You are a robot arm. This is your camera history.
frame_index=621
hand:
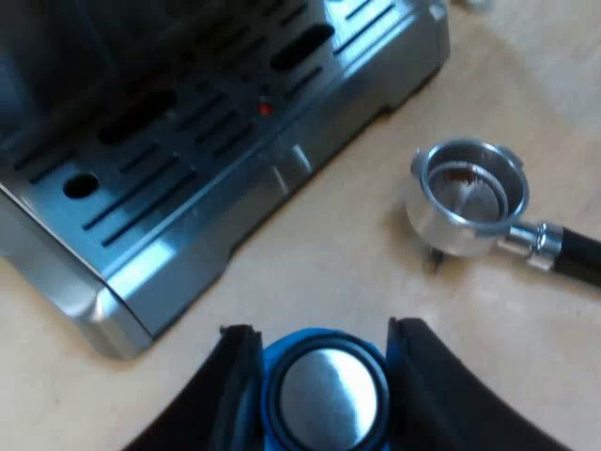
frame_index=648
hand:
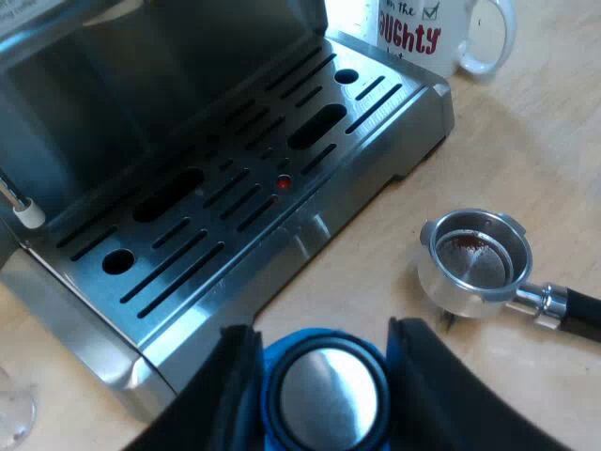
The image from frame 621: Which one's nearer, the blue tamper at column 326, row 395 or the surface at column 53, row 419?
the blue tamper at column 326, row 395
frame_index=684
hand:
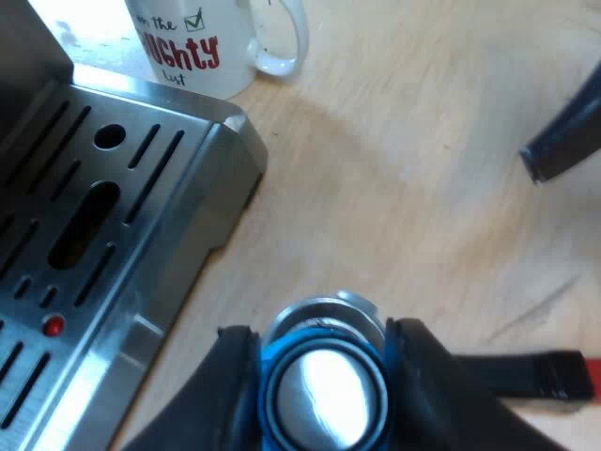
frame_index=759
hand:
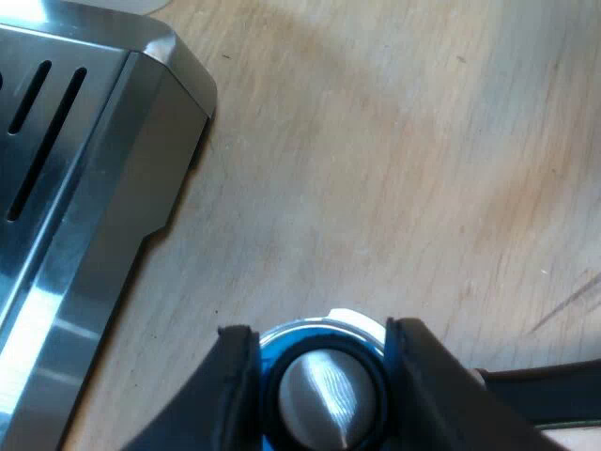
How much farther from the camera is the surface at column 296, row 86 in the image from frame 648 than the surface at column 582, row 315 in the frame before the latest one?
12.3 centimetres
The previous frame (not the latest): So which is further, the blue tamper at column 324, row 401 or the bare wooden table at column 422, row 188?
the bare wooden table
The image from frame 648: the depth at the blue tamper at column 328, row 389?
10.3 centimetres
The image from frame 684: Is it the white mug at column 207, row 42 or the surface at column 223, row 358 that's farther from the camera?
the white mug at column 207, row 42
